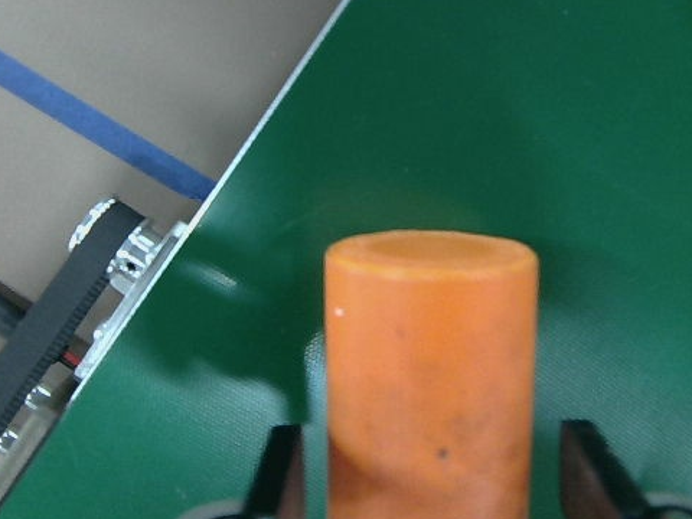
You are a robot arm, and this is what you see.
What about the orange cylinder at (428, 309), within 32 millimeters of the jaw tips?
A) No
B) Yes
A) No
